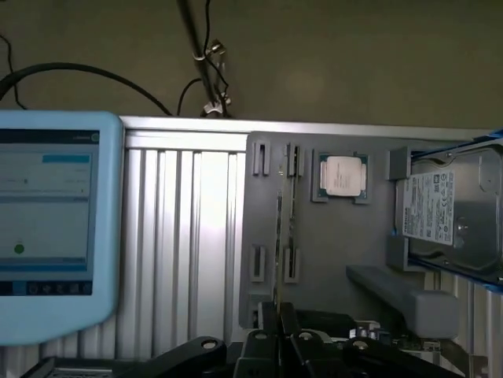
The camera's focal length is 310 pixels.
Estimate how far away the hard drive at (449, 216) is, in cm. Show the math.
True size ≈ 10.2 cm
Opposite edges: (449, 149), (449, 270)
Size in the image = 270 − 149 = 121 px
Distance = focal length × true size / size in the image = 310 × 10.2 / 121 = 26.1 cm
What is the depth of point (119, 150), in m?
0.31
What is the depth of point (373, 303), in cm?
34.1
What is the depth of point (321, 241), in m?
0.34
